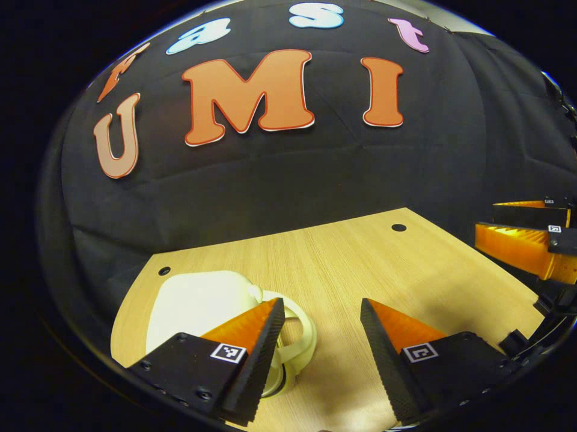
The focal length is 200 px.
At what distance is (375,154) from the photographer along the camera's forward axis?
557 mm

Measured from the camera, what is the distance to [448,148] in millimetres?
447

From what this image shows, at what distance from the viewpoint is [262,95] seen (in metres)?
0.43

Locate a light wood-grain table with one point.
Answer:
[353,264]

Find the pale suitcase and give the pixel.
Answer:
(196, 300)

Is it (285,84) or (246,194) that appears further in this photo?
(246,194)

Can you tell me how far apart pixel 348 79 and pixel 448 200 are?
60.1 cm

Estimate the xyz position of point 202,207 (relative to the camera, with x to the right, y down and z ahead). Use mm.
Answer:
(-292, -31, 606)

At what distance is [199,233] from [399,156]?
77.6cm

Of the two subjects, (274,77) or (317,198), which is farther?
(317,198)

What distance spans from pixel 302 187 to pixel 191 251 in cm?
50.0

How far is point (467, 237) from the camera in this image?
1.727 ft

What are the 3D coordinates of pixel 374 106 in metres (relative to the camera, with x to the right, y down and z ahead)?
(0.251, -0.400, 0.471)

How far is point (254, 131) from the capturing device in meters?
0.49

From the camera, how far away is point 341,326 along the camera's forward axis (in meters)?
0.30

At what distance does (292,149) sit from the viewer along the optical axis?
1.761 ft

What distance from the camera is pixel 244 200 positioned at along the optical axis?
1.977 ft

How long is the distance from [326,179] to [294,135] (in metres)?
0.19
